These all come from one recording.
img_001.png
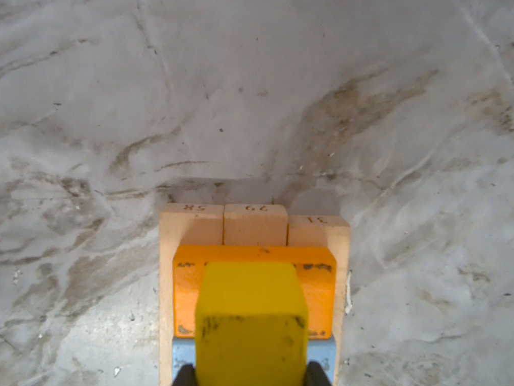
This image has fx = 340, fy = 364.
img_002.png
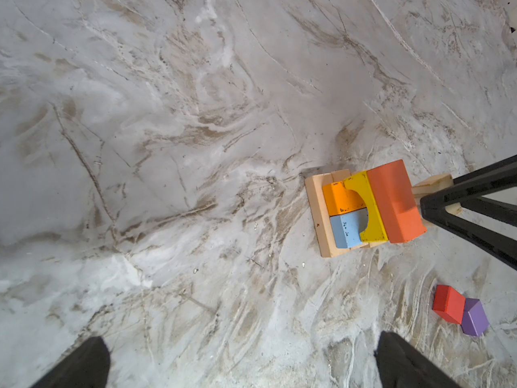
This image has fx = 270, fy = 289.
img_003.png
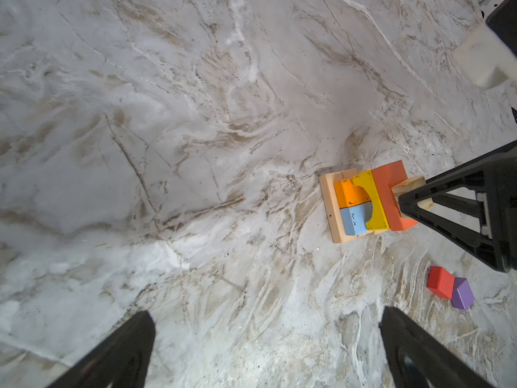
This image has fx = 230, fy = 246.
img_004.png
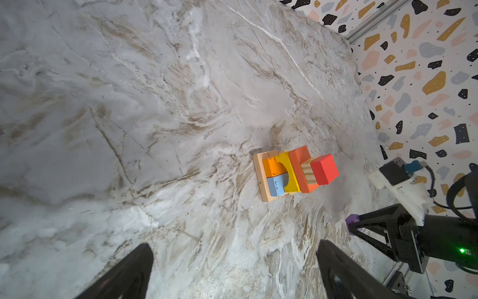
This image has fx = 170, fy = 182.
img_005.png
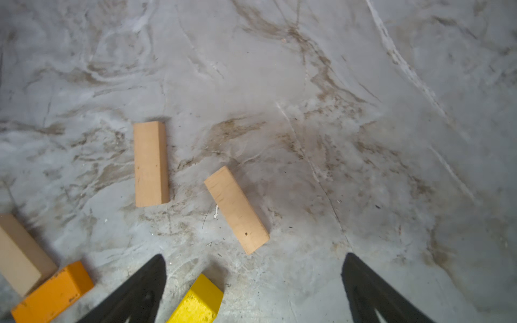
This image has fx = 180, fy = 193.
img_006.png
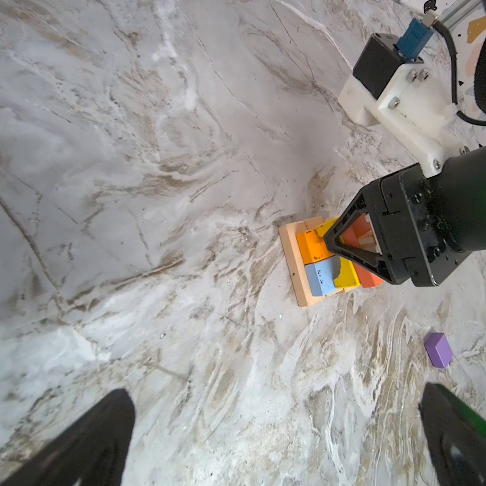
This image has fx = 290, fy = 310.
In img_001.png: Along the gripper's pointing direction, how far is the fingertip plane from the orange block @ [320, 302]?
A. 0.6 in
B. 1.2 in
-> B
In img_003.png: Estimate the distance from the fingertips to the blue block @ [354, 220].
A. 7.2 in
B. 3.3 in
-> A
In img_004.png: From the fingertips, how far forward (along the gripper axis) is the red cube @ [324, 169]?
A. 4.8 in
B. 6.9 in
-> A
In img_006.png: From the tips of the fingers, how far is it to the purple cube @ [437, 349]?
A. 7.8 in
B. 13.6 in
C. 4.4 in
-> B
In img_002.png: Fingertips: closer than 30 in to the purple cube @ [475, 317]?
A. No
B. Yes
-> B
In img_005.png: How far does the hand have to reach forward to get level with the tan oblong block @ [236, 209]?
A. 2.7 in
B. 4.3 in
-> A
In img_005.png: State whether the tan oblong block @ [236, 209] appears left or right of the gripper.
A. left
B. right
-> A
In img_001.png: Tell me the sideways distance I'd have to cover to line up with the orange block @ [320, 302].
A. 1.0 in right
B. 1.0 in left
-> A
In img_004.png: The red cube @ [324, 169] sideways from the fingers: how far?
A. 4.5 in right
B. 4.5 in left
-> A
